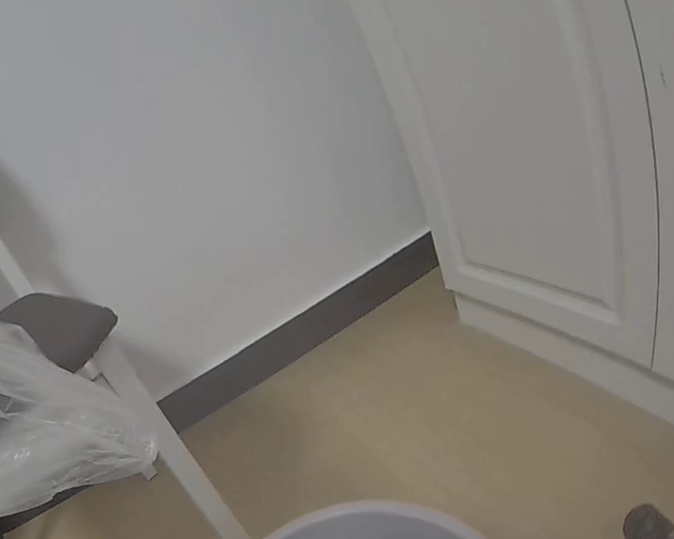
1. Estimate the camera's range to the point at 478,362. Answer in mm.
799 mm from the camera.
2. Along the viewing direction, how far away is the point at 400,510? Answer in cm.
Around 31.6 cm.
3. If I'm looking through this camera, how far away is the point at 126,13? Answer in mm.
Around 673 mm.
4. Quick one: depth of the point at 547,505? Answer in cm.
Somewhere near 51.5 cm.
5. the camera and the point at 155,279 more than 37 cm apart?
yes
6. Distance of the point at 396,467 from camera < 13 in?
no
